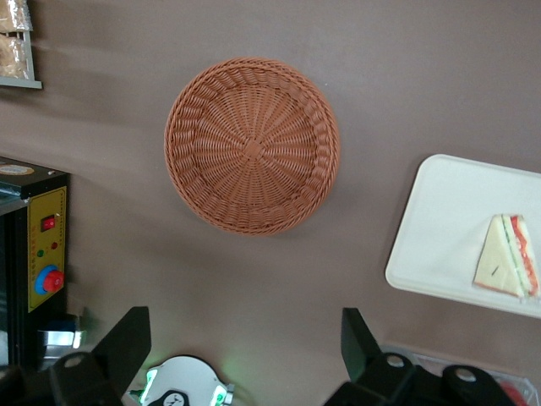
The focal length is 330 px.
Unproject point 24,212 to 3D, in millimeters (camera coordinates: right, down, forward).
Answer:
(-413, 9, 541)

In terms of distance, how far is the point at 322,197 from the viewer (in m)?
0.552

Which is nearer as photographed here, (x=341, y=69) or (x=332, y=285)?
(x=341, y=69)

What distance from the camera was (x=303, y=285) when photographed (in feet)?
2.192

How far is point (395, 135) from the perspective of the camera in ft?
1.866

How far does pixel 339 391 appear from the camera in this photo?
0.085 meters

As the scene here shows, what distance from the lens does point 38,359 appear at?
2.234 ft

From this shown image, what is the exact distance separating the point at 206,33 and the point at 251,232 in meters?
0.346

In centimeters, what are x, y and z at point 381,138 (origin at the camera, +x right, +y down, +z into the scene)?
(19.0, -12.1, 57.2)

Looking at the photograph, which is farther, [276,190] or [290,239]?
[290,239]

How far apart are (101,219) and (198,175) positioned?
0.777ft

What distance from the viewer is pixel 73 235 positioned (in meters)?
0.679

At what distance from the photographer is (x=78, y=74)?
58.4 cm

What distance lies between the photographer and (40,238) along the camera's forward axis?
1.948 ft

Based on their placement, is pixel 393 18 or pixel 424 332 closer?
pixel 393 18

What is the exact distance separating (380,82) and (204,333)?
617 millimetres

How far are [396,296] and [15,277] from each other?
2.315ft
